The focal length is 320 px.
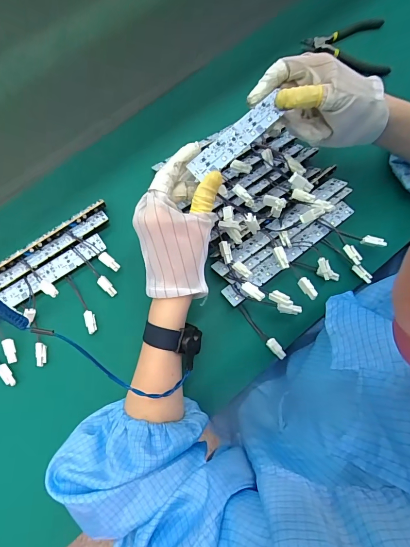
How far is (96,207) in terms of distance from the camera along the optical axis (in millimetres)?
390

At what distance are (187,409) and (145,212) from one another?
0.674 feet

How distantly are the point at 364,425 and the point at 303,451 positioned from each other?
7.8 centimetres

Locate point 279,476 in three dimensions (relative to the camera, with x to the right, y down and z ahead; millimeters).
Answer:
(50, 140, 222)

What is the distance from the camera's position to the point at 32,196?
41.4 centimetres

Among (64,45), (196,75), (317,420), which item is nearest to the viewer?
(317,420)

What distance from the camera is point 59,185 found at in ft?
1.364

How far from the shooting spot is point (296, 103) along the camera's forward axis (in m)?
0.320

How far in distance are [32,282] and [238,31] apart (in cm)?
47.8

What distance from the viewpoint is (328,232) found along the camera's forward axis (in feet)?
1.336

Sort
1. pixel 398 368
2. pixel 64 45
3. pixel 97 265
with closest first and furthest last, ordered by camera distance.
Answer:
pixel 398 368
pixel 97 265
pixel 64 45

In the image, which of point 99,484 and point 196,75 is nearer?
point 99,484

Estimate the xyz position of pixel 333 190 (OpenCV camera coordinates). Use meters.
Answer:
(0.155, -0.101, 0.411)

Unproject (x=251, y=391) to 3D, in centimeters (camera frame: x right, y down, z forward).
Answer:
(5.4, 14.0, 38.2)

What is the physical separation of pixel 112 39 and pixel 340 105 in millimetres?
387

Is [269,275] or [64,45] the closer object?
[269,275]

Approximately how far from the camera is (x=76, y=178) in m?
0.417

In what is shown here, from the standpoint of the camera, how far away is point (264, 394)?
37.2 cm

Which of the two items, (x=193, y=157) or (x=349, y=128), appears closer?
(x=193, y=157)

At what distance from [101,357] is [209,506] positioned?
18.9 cm

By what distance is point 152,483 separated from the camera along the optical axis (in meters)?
0.262

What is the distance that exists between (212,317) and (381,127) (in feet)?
0.875

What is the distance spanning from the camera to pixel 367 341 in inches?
8.55
